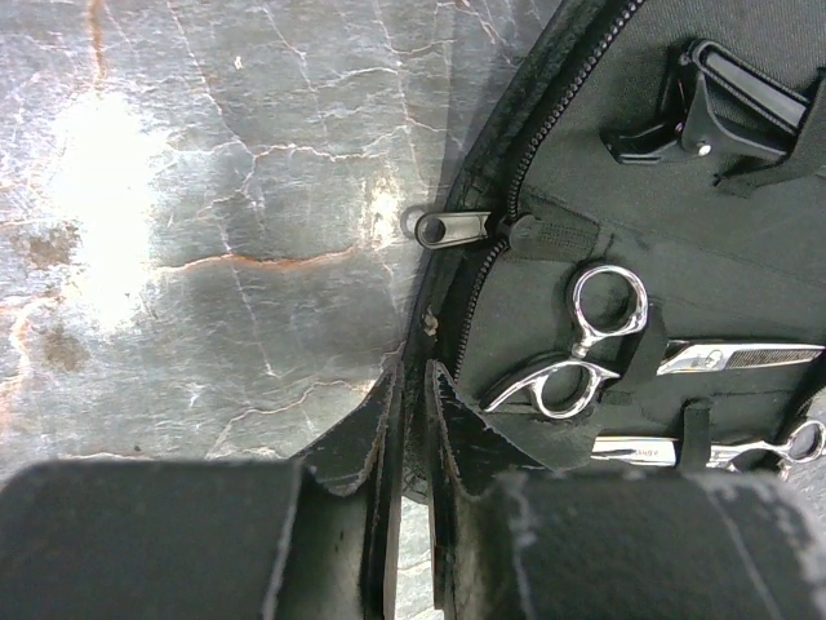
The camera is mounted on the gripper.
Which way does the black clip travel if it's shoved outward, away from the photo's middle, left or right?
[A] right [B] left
A

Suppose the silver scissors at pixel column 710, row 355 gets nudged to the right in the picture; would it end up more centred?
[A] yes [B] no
B

